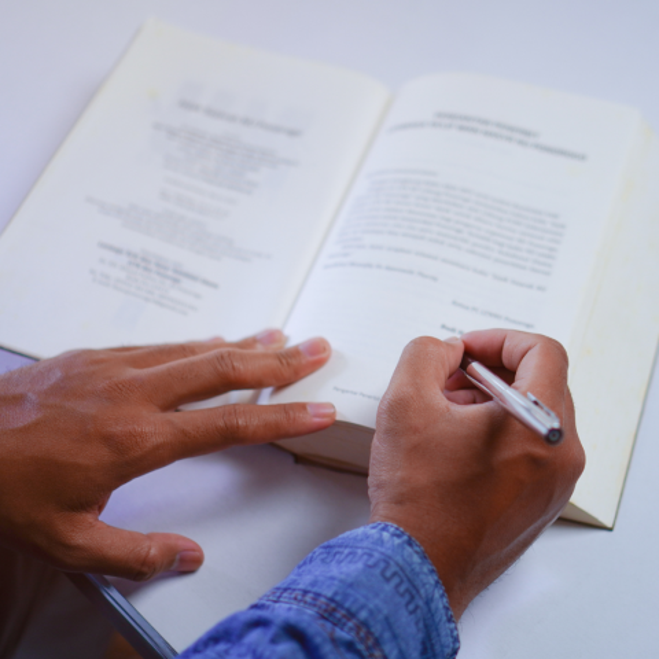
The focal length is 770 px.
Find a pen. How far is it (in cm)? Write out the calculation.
Position in the image: (515, 401)
Edges: (461, 361), (562, 437)
Size in pixels = sqrt((562 - 461)^2 + (437 - 361)^2) = 126 px
Physical size: about 4.9 cm
Distance = focal length * physical size / size in pixels = 770 * 4.9 / 126 = 29.9 cm
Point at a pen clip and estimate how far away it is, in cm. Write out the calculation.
Position in the image: (545, 419)
Edges: (527, 391), (560, 440)
Size in pixels = sqrt((560 - 527)^2 + (440 - 391)^2) = 59 px
Physical size: about 2.2 cm
Distance = focal length * physical size / size in pixels = 770 * 2.2 / 59 = 28.7 cm
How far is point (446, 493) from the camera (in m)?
0.32
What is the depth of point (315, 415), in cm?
38.7
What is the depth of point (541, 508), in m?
0.33
